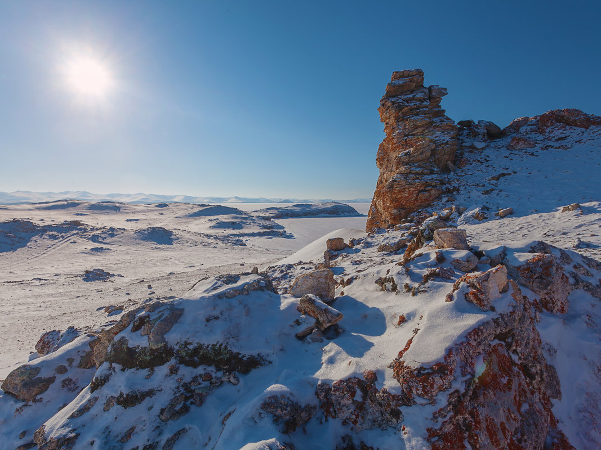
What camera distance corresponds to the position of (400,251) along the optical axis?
821 cm

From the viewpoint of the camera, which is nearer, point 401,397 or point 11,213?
point 401,397

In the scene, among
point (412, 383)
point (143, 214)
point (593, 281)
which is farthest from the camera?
point (143, 214)

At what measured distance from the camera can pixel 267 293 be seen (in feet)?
15.6

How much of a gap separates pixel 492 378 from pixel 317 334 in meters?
2.10

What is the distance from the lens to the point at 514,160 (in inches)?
562

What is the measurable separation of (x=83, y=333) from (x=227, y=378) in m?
3.67

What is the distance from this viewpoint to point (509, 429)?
7.87 feet

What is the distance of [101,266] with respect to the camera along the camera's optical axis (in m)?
14.5

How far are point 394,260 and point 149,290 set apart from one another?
29.6 feet

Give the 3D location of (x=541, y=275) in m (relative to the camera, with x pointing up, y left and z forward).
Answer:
(-0.72, -3.42, 3.66)

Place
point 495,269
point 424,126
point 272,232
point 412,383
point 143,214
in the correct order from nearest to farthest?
point 412,383, point 495,269, point 424,126, point 272,232, point 143,214

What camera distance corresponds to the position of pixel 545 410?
2.75 m

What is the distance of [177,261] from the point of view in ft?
52.5

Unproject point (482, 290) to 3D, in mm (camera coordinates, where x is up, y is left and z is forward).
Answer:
(-776, -2135, 3003)

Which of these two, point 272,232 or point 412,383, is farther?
point 272,232

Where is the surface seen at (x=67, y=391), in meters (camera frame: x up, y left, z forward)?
(-2.63, 3.69, 3.77)

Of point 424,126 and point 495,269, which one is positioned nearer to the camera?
point 495,269

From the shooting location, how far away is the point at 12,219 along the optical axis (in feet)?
72.4

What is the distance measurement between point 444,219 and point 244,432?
36.5 feet

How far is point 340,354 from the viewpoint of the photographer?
3355 millimetres

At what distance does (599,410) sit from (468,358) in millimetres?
1793

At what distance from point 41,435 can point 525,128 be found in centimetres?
2483
